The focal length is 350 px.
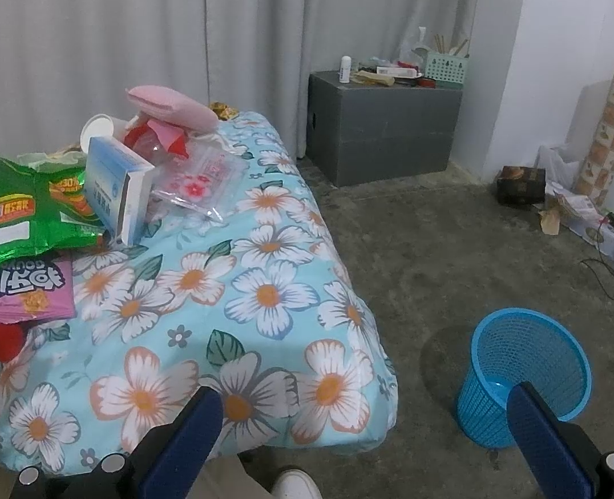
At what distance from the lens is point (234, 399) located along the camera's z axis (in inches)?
7.76

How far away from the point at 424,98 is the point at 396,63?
0.858ft

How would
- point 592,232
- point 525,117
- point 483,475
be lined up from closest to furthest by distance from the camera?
point 483,475 < point 592,232 < point 525,117

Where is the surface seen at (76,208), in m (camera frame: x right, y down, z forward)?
(-0.278, -0.057, 0.353)

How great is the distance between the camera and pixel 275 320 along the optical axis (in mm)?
240

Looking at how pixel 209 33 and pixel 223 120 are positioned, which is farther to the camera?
pixel 209 33

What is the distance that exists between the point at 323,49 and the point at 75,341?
1445 mm

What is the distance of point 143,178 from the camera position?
0.285 meters

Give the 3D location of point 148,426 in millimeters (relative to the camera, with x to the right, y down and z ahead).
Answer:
(-102, 103, 180)

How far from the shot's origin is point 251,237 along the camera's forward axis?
0.312 m

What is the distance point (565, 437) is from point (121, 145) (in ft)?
1.354

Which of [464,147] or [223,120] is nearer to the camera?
[223,120]

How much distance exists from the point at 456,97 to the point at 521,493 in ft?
4.636

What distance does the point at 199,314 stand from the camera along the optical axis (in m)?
0.241

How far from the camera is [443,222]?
121.3 centimetres

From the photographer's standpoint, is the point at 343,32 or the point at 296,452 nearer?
the point at 296,452

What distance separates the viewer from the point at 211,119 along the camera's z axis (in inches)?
15.94

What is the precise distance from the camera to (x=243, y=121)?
0.590 metres

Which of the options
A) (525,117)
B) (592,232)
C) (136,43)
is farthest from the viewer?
(525,117)

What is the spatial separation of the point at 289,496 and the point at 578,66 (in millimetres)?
1989

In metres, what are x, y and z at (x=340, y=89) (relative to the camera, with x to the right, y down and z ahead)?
(0.101, -0.568, 1.151)

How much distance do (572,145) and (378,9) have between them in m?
1.190

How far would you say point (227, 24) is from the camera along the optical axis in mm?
1054
